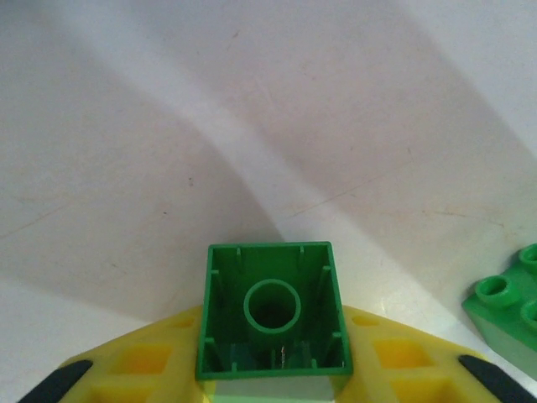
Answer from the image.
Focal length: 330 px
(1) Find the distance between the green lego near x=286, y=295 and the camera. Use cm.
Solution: 8.0
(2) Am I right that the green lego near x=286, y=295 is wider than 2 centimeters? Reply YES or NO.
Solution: YES
